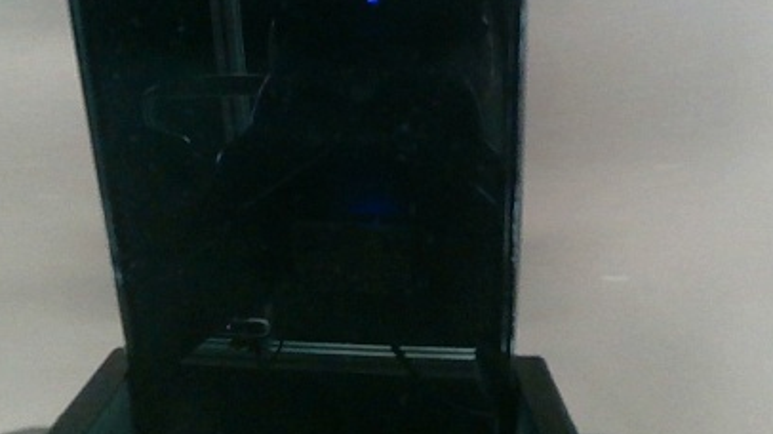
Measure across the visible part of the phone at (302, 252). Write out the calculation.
Real size ≈ 7.1 cm
Edge pixels: (114, 257), (517, 247)
Size in the image = √((517 − 114)² + (257 − 247)²) = 403 px
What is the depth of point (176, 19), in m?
0.115
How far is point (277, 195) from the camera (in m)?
0.124
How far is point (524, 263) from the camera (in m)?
0.209
